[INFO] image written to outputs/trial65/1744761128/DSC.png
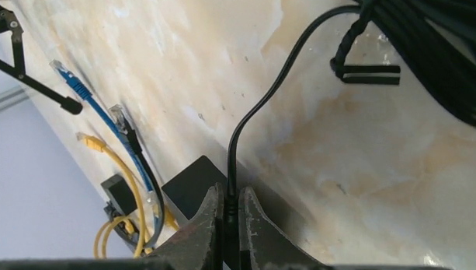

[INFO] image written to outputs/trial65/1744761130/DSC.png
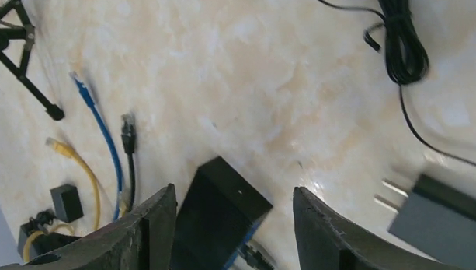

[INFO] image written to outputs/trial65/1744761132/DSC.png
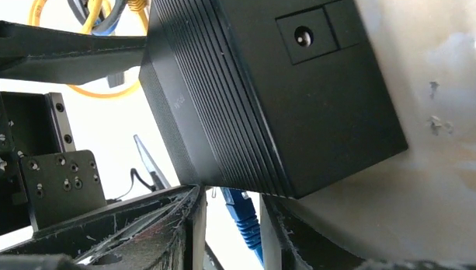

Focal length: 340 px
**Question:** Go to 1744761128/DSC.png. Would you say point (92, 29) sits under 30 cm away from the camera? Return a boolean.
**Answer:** True

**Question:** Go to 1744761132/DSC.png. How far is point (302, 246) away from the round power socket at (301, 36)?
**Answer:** Approximately 4.9 cm.

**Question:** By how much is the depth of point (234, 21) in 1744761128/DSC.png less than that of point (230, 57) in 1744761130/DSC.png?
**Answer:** 14.7 cm.

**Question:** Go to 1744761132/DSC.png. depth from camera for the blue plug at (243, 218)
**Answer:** Approximately 14.2 cm.

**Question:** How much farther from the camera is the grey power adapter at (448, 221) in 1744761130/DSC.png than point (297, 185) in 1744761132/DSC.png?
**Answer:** 11.2 cm.

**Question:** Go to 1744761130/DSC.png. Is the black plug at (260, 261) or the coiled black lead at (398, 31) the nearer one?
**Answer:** The coiled black lead.

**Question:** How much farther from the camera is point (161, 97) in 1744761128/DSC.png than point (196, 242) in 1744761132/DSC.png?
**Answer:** 9.9 cm.

